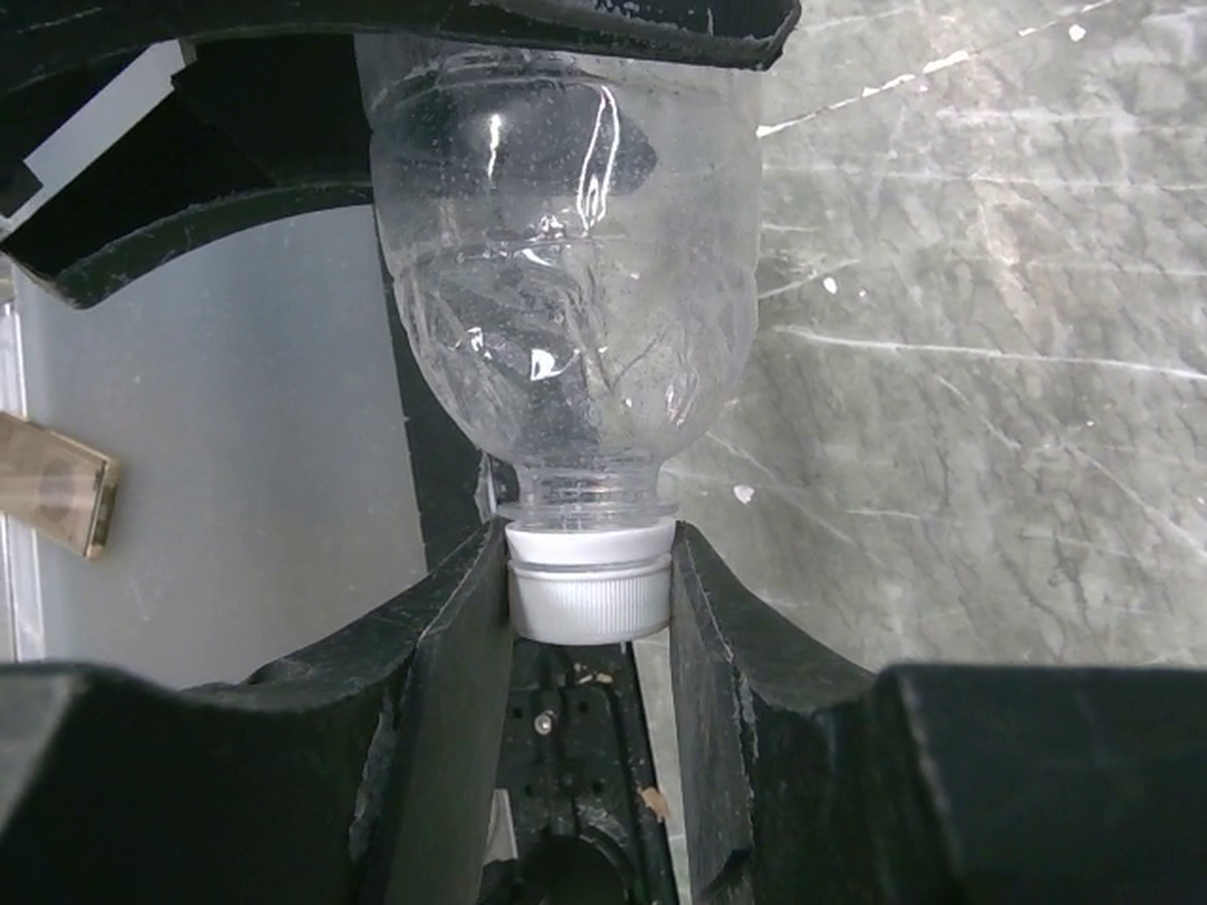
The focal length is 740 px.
What depth would a depth sensor at the camera report for the bottle? I need it in cm.
10.9
How much jaw opening does the bottle require? I need it in cm.
5.7
how long the bottle in real life
I need it in cm.
9.3
Let me check the distance from the white cap at <585, 585> to the bottle at <568, 197>. I need it in cm.
6.1
what depth is the white cap at
I need it in cm.
12.1
